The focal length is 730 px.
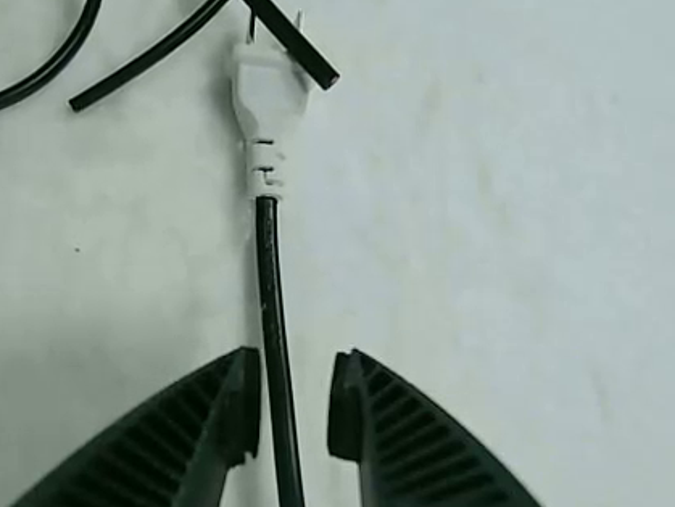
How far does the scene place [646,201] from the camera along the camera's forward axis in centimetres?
21.8

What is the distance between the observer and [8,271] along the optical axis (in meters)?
0.158

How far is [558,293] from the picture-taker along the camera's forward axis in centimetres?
19.9

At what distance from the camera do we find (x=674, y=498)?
19.0 centimetres

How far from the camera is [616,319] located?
20.2 centimetres

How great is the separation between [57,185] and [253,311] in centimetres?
5.5

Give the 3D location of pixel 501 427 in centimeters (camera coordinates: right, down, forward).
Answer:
(4.0, 4.2, 18.2)

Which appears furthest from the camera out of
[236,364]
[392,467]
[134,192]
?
[134,192]

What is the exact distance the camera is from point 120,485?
0.096 meters

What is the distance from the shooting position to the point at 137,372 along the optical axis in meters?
0.160

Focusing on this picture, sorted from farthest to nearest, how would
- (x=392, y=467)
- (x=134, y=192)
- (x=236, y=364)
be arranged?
(x=134, y=192) > (x=236, y=364) > (x=392, y=467)

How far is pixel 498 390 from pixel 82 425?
99 mm

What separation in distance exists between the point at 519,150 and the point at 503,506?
13.6 centimetres

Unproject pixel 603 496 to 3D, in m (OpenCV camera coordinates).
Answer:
(0.064, 0.059, 0.184)

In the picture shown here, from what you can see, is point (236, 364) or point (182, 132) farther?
point (182, 132)

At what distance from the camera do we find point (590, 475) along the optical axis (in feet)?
0.606

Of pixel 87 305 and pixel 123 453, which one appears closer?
pixel 123 453

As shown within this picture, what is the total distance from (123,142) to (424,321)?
0.285 feet

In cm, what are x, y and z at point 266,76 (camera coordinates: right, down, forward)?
(-1.8, -4.4, 18.2)

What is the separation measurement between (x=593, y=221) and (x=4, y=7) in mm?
166

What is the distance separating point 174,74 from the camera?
0.186 m

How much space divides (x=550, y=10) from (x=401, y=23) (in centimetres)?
5.1

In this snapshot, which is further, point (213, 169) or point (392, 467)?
point (213, 169)
